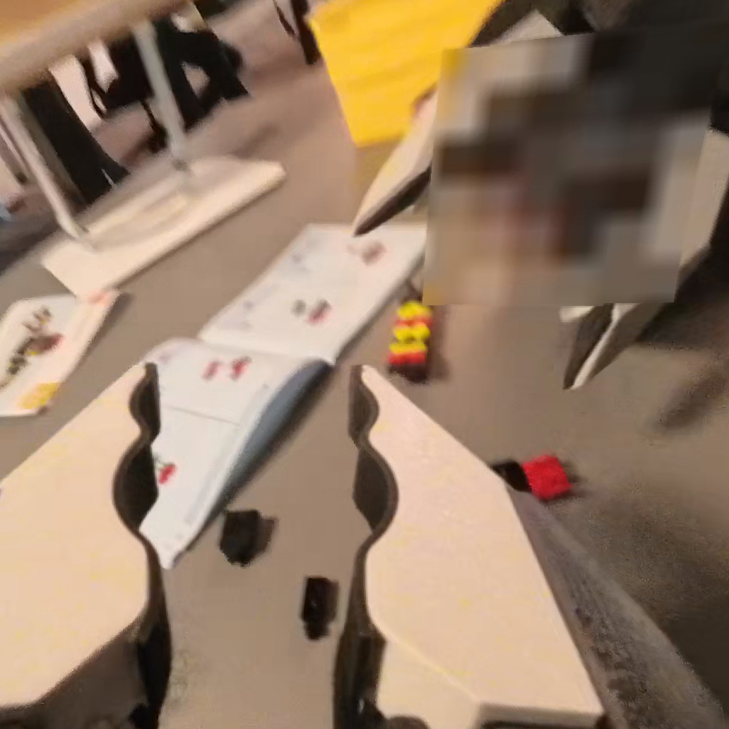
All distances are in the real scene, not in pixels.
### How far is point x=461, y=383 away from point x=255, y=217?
29.1 cm

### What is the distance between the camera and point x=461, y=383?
27.0 cm

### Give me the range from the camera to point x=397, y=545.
8.3 cm

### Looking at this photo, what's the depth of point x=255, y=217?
48.9 cm

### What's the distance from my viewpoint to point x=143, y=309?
41.1 cm

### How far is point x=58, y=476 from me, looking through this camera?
8.6 cm

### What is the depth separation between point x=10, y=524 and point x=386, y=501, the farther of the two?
2.3 cm

